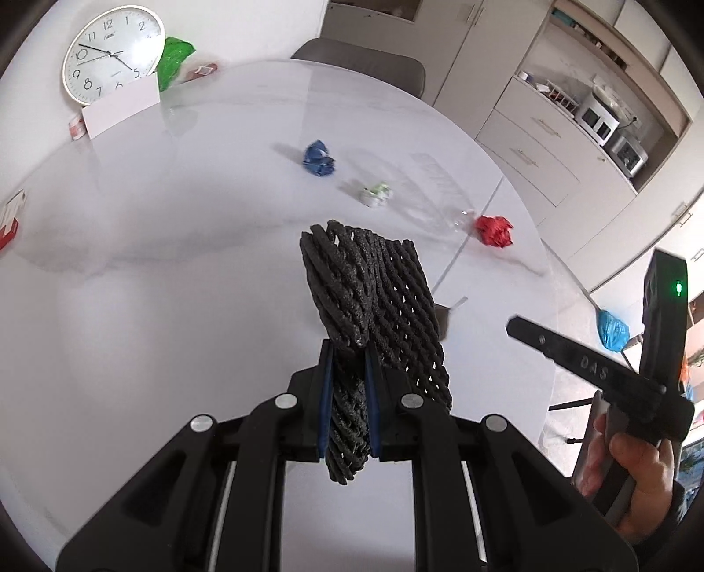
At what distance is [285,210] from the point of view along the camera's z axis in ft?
1.05

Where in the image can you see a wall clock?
[110, 53]

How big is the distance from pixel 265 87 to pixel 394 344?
26.21 inches

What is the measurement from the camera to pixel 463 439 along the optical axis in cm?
6.4

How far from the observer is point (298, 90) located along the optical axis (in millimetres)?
515

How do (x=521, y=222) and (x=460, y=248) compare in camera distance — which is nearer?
(x=460, y=248)

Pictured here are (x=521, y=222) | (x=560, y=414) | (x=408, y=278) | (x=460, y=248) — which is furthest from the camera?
(x=560, y=414)

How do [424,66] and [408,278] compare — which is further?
[424,66]

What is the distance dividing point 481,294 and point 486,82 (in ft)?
6.09

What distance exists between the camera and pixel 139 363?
19.6cm

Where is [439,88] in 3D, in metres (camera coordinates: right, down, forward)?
(0.678, -1.457, 1.519)

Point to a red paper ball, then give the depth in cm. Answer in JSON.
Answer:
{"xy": [495, 230], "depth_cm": 35.7}

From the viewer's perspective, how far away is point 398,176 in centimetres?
41.1

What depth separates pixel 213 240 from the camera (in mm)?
278

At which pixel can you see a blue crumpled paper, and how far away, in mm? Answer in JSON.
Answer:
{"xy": [319, 159], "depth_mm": 353}

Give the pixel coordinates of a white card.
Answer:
(121, 110)

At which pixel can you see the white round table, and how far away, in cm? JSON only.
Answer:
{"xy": [132, 308], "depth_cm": 21.7}

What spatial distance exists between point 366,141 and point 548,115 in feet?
5.60

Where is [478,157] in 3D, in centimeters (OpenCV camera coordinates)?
(31.6, -31.2, 54.6)

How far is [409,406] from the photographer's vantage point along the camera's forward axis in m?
0.07

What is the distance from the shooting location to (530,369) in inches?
11.60

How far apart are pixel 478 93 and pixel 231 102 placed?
176.9 centimetres

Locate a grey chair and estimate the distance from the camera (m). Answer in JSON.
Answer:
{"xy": [361, 57], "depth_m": 0.701}
